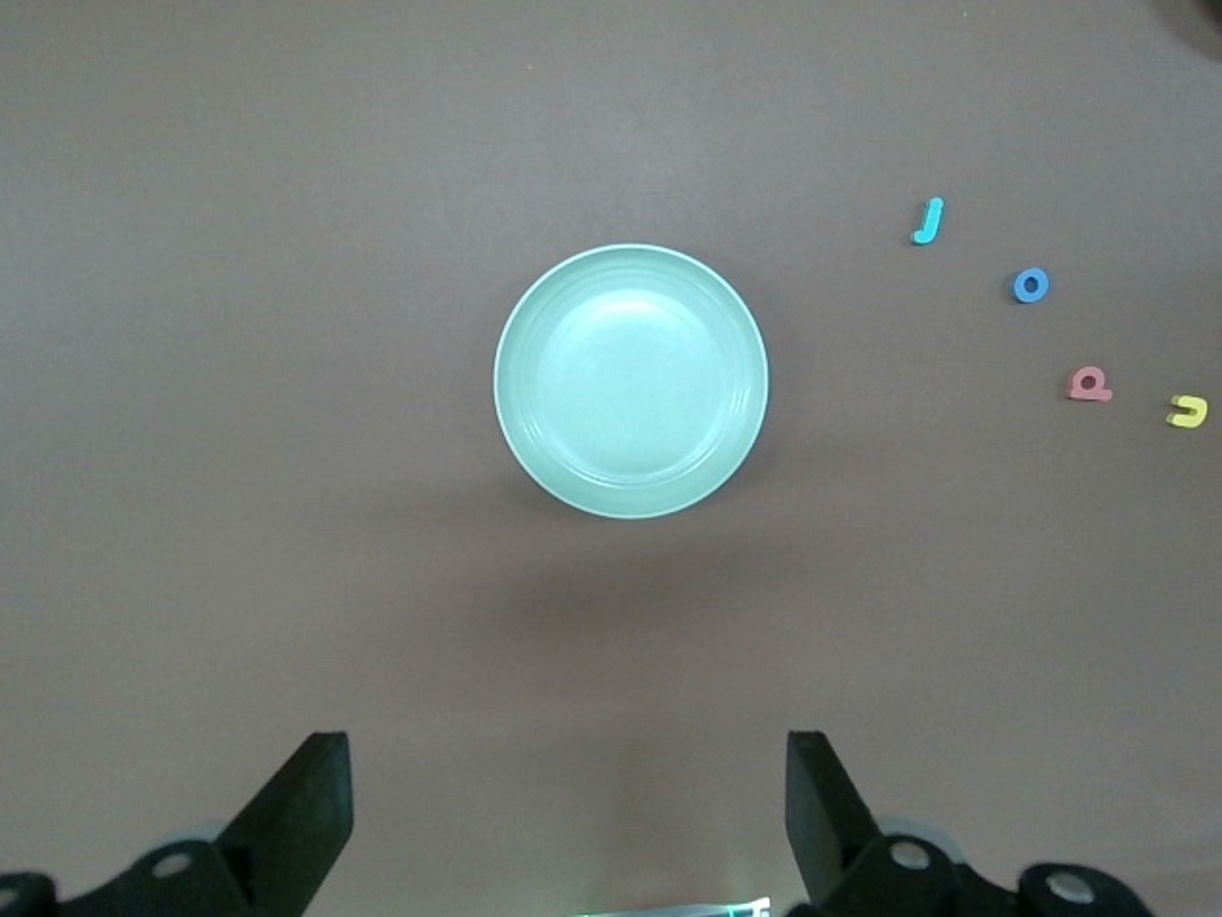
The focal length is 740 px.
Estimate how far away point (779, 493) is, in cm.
57.5
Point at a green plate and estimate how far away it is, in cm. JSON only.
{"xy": [526, 440], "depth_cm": 54.5}
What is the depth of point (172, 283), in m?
0.54
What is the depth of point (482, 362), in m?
0.55
